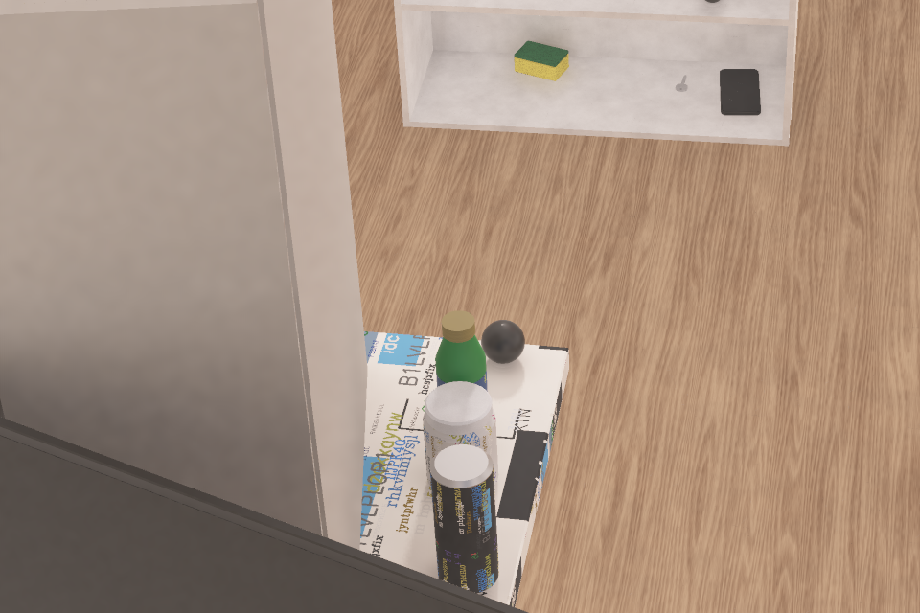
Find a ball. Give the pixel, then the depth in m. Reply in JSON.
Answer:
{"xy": [503, 341], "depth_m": 2.063}

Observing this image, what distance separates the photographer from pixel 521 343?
2.073 m

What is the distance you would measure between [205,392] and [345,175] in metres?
0.460

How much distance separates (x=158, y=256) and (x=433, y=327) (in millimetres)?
2047

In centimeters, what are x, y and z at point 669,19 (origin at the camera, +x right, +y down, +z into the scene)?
(36.2, -49.6, 370.4)

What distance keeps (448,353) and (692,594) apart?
1151mm

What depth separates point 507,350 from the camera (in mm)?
2065

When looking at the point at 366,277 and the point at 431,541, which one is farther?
the point at 366,277

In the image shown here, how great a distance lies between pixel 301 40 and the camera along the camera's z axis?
1.552 metres

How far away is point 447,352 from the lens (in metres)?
1.929

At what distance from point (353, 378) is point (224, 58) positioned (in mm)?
616

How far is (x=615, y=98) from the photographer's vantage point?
395.2 centimetres

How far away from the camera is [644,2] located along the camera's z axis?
147.07 inches

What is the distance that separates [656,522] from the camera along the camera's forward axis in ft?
10.125

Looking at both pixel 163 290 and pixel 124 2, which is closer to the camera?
pixel 124 2

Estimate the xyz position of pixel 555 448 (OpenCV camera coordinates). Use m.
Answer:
(0.143, 0.214, 3.221)

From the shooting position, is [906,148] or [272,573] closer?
[272,573]

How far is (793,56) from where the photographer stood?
3709mm
